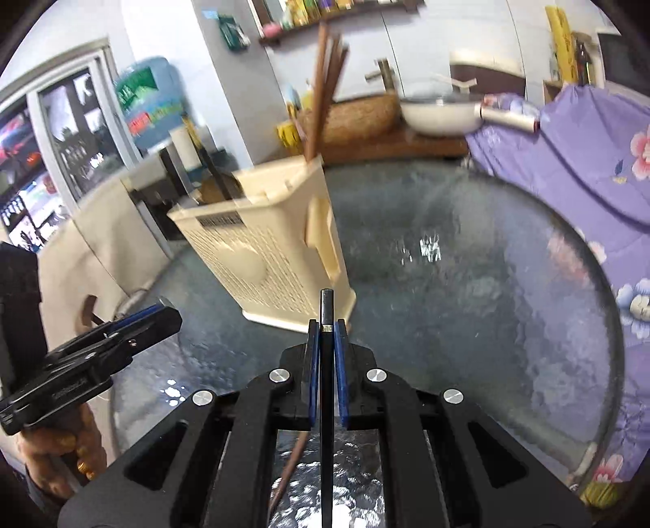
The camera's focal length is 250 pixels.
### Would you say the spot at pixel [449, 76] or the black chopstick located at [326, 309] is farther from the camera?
The spot at pixel [449, 76].

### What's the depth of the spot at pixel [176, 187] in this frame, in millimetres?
About 788 millimetres.

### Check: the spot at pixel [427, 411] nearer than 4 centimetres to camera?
No.

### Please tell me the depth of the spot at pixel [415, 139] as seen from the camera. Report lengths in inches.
About 25.8 inches.

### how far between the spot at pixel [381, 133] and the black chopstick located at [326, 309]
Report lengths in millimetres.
About 788 millimetres.

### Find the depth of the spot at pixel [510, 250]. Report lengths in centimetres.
About 24.9 centimetres.

